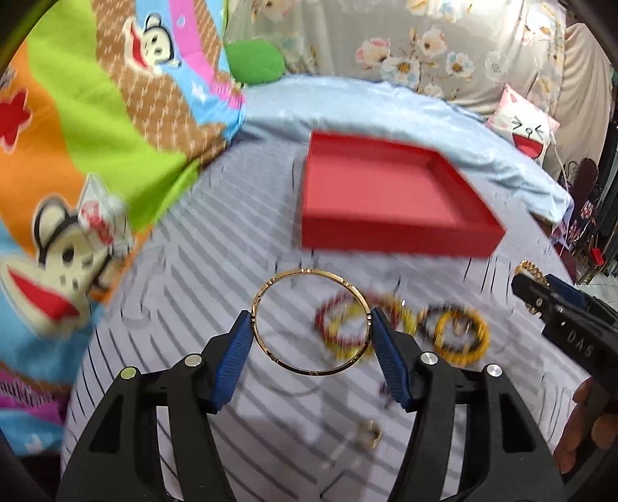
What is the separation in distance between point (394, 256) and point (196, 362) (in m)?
0.218

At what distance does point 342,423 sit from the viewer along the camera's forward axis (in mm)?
132

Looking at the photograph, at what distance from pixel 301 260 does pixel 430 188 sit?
10.50 inches

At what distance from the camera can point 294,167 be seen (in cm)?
37.0

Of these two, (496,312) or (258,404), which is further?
(496,312)

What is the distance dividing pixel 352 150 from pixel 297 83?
0.762 m

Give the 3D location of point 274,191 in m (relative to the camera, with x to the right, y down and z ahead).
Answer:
(-0.048, -0.082, 0.318)

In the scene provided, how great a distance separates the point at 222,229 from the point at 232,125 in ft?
1.089

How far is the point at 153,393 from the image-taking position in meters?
0.056

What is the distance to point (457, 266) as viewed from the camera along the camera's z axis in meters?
0.235

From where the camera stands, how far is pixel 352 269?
228 mm

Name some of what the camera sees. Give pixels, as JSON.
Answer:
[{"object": "thin gold bangle", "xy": [311, 323]}]

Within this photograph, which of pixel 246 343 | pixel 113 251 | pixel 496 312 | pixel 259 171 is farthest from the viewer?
pixel 259 171

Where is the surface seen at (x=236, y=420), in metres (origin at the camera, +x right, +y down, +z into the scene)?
(-0.050, 0.119, 0.129)

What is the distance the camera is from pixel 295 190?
0.321m

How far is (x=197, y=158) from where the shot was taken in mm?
374

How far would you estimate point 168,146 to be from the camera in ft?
1.093

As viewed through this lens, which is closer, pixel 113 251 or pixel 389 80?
pixel 113 251
